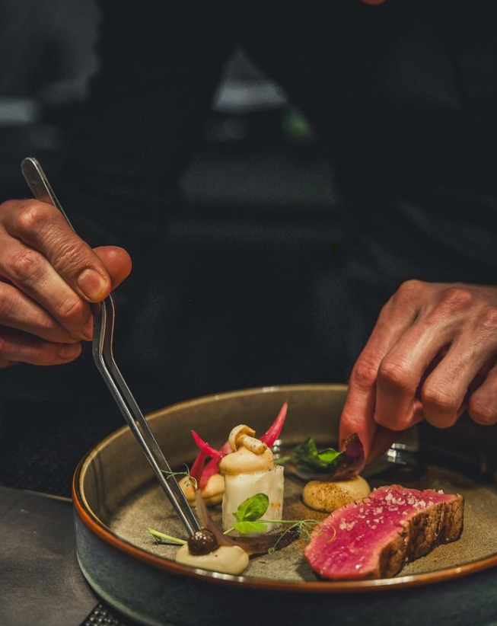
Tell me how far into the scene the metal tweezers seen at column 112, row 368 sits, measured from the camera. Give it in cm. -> 57 cm
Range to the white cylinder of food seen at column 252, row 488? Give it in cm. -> 57 cm
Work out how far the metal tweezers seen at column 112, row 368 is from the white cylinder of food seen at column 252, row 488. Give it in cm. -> 10 cm
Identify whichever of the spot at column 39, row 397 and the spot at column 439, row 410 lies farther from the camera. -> the spot at column 39, row 397
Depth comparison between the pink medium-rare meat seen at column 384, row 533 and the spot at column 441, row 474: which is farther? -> the spot at column 441, row 474
